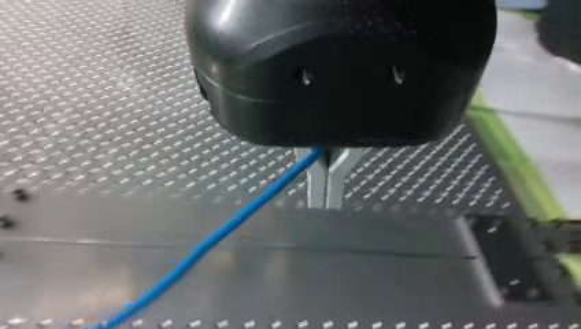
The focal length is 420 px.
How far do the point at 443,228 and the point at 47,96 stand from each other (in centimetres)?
44.7

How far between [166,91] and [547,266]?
0.456m

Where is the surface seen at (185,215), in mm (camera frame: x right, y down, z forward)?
(-99, 35, 375)

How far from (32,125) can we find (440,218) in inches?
16.83

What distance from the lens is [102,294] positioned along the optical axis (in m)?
0.310

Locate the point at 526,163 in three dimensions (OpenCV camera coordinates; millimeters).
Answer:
(289, -17, 522)

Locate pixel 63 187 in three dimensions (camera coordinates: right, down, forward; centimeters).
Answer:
(-20.8, 0.9, 37.5)

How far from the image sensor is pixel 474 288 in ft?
1.216

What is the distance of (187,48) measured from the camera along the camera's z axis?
589 millimetres

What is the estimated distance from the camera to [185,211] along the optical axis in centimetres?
37.8

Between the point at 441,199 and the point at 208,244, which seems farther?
the point at 441,199

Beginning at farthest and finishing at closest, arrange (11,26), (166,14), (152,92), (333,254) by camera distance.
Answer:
1. (166,14)
2. (11,26)
3. (152,92)
4. (333,254)

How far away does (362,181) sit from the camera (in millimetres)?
448

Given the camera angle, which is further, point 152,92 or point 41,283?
point 152,92

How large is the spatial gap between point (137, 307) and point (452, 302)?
25.5 centimetres

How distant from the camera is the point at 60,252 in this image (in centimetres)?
32.8

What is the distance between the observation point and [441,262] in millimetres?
386

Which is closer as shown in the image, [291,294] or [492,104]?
[291,294]

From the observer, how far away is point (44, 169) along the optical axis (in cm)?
38.7

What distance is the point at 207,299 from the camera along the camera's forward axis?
12.61 inches

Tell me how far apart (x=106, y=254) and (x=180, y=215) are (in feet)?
0.222

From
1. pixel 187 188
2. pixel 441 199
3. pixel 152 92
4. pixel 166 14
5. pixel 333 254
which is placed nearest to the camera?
pixel 333 254
